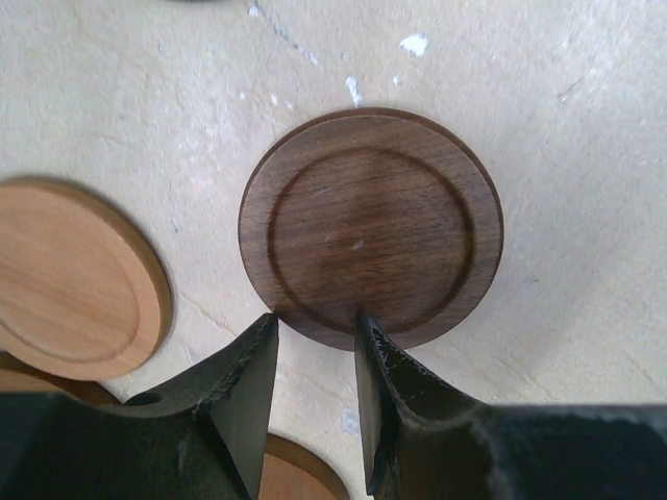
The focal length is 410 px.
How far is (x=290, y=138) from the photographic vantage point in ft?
0.411

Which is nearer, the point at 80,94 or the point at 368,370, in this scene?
the point at 368,370

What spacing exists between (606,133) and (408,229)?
6.5cm

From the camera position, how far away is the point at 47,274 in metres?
0.157

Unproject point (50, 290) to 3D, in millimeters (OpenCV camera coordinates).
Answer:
(-115, 15, 160)

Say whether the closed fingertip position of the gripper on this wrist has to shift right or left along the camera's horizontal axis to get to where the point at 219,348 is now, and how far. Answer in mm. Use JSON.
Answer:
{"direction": "left", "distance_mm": 42}

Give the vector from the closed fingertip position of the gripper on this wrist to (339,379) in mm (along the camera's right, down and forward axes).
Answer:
(8, 29, 24)

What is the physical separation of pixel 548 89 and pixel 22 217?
18.2 cm

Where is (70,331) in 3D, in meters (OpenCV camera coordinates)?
(-0.112, 0.033, 0.168)

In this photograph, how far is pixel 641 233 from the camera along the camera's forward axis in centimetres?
13.2

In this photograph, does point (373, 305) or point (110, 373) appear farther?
point (110, 373)

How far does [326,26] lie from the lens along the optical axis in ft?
0.379

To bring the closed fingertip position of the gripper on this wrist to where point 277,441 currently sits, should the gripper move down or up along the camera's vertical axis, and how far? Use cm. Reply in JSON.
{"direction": "down", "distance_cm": 6.3}

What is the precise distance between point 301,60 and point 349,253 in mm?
62

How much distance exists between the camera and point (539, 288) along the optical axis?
0.472ft

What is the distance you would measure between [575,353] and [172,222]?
0.160m

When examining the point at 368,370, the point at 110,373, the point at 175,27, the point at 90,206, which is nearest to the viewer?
the point at 368,370

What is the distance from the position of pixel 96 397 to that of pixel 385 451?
0.557ft

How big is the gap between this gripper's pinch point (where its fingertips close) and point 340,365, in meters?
0.031

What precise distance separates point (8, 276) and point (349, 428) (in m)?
0.155

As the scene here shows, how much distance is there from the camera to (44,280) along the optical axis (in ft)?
0.519

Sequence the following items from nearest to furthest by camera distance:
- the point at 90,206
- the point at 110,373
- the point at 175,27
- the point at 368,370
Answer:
the point at 368,370, the point at 175,27, the point at 90,206, the point at 110,373

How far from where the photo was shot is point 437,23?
4.42 inches

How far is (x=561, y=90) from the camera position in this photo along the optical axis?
0.116 metres

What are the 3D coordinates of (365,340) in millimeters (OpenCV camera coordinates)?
(8, 24, 115)

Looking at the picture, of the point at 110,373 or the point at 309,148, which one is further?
the point at 110,373

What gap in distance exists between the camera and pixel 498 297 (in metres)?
0.147
